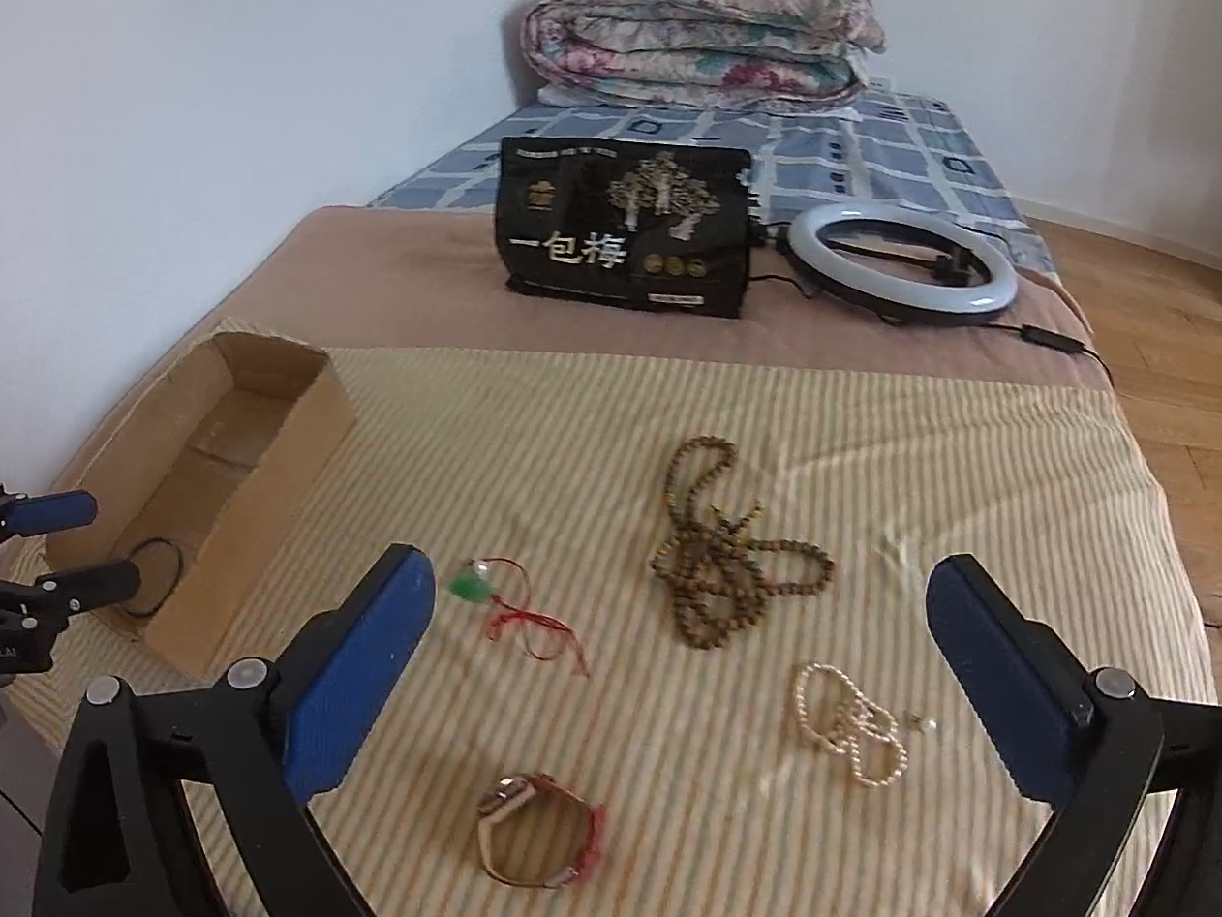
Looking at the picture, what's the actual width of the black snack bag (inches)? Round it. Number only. 6
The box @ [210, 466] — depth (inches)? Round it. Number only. 15
